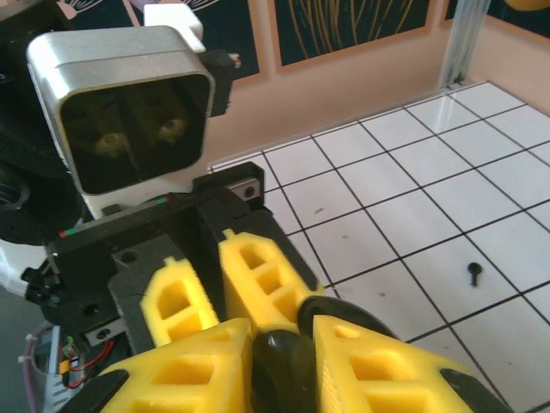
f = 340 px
Operator: Is the spot at pixel (x=119, y=17) less than 100 centimetres from the camera?
Robot: Yes.
Operator: Estimate, in the real 3D scene, the distance from the spot at pixel (x=221, y=157) to the spot at pixel (x=119, y=17). A rough figure will do. Spell it out.
Robot: Twenty-seven centimetres.
Operator: Quick check: how far is the spot at pixel (x=48, y=385) from the spot at pixel (x=367, y=192)? A rough figure will do. Spell it out.
Robot: Fifty centimetres.
Operator: What's the range from the camera to the spot at pixel (x=48, y=385)? A rough figure will do. Spell it out.
Robot: Forty centimetres.
Operator: Depth comparison between the spot at pixel (x=221, y=157) and the spot at pixel (x=314, y=249): which is farther?
Robot: The spot at pixel (x=221, y=157).
Operator: Between the spot at pixel (x=51, y=114) and the spot at pixel (x=367, y=192), which is nearer the lens?
Robot: The spot at pixel (x=51, y=114).
Operator: How far from the camera would you say the spot at pixel (x=151, y=215) is? A rough figure will do. Spell it out.
Robot: Thirteen centimetres.
Operator: Tell me how far it is between the spot at pixel (x=151, y=215) and the spot at pixel (x=51, y=114). A rough figure will do. Spell it out.
Robot: Six centimetres.
